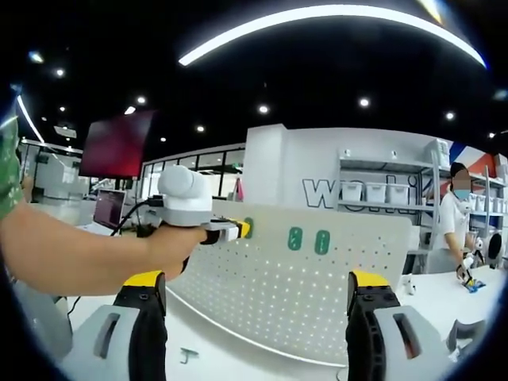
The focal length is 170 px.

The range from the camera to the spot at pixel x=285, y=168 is 2.9 m.
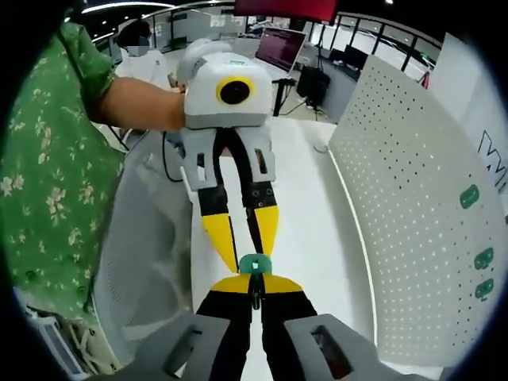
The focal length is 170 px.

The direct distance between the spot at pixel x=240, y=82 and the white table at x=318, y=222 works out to 0.4 m.
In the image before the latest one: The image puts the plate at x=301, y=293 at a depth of 0.3 m.
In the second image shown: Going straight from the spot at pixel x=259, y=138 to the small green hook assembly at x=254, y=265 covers 0.1 m.
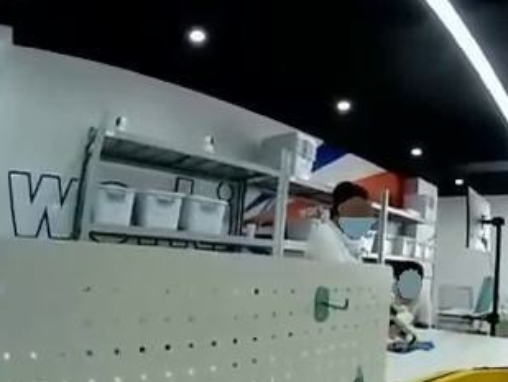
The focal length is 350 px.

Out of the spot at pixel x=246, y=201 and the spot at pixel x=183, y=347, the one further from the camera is the spot at pixel x=246, y=201.
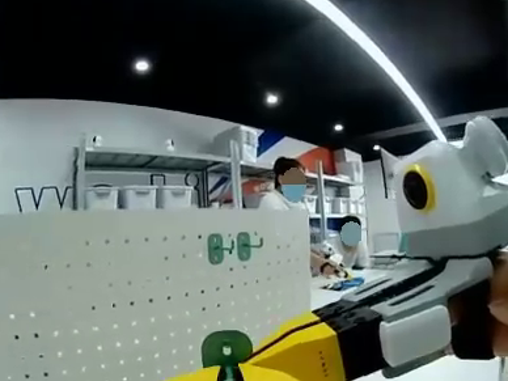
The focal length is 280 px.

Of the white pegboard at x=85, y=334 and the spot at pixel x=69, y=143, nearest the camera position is the white pegboard at x=85, y=334.
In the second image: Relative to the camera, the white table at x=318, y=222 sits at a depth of 0.4 m.
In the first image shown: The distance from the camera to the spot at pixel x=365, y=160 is 1.8 m.
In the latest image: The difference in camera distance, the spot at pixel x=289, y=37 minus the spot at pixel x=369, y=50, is 0.5 m.
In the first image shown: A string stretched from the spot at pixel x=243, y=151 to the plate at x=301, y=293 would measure 3.9 m.
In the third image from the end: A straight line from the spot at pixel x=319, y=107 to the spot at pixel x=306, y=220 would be 2.5 m long.
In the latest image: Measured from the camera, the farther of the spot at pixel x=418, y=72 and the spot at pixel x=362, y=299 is the spot at pixel x=418, y=72.
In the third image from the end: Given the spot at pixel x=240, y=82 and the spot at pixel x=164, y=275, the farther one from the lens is the spot at pixel x=164, y=275.
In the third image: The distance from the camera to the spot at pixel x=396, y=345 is 1.3 m.
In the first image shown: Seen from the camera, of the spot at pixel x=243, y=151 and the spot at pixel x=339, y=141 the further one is the spot at pixel x=243, y=151.
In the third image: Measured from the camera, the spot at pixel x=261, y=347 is 0.4 m away.
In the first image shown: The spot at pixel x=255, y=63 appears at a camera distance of 2.0 m.
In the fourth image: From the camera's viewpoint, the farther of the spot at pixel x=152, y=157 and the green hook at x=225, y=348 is the spot at pixel x=152, y=157.
